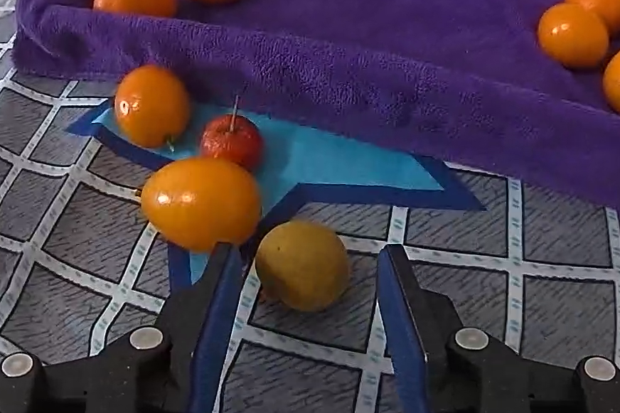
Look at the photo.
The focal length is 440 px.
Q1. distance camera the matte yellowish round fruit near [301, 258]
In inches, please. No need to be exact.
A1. Somewhere near 5 inches.

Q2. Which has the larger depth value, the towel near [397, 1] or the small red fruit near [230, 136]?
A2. The towel sits farther back.

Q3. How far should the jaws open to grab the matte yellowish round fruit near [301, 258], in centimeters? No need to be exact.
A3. Somewhere near 3 centimeters.

